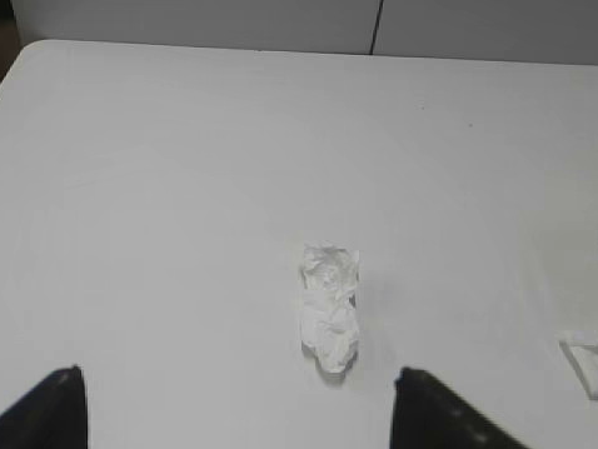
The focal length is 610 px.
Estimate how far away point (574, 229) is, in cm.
48.2
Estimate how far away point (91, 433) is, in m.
0.357
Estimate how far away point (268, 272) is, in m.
0.446
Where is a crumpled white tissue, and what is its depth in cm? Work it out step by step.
Position in the image: (328, 307)
Edge pixels: (300, 310), (355, 310)
Size in pixels = 355 - 300 = 55 px
True size ~ 3.6 cm
Depth = focal length * true size / size in pixels = 610 * 3.6 / 55 = 39.9 cm
